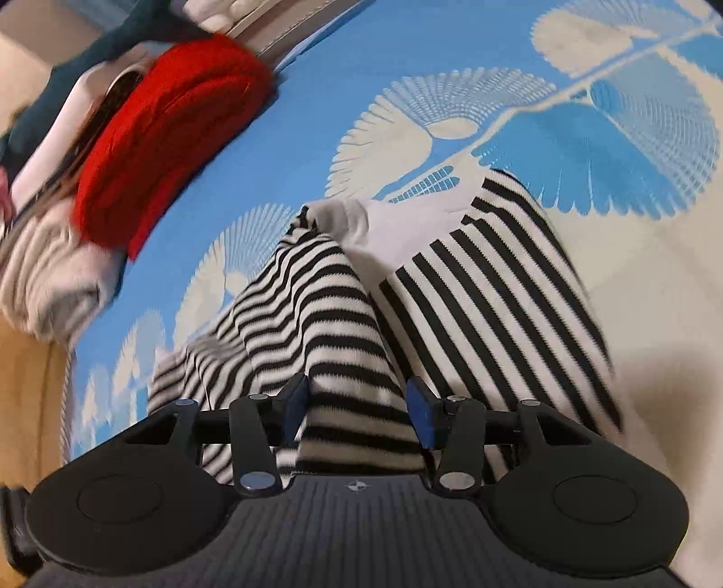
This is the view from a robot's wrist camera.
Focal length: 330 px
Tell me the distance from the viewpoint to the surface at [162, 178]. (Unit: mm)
Close to 640 mm.
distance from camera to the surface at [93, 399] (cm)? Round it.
The camera is 66 cm from the surface at [93, 399].
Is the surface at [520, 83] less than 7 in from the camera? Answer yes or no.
no
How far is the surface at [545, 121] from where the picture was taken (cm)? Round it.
23 cm from the camera.
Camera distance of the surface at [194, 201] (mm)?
About 627 mm.
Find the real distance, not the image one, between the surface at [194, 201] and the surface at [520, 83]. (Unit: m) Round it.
My estimate is 0.62 m.
